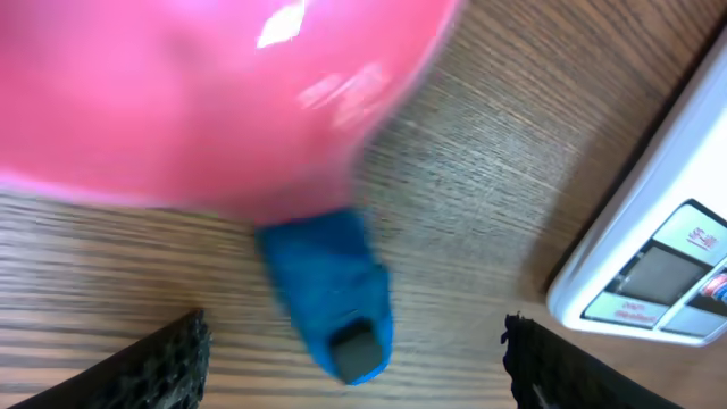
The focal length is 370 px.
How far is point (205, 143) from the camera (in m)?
0.078
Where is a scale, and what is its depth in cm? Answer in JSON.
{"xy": [670, 261], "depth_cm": 13.9}
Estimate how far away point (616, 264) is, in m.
0.127
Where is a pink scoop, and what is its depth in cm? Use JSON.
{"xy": [206, 91], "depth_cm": 7.4}
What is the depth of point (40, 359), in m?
0.084
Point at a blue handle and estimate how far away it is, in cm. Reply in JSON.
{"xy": [331, 300], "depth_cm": 9.5}
